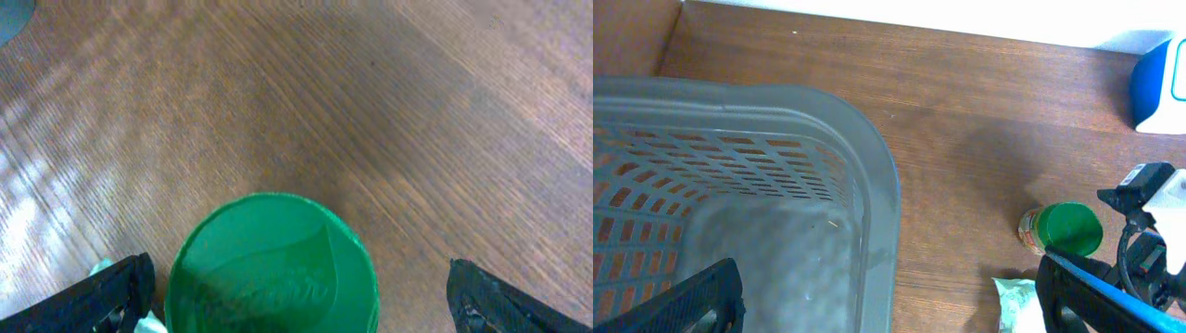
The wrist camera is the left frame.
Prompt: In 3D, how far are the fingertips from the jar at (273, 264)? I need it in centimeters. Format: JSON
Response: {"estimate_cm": 0.8}

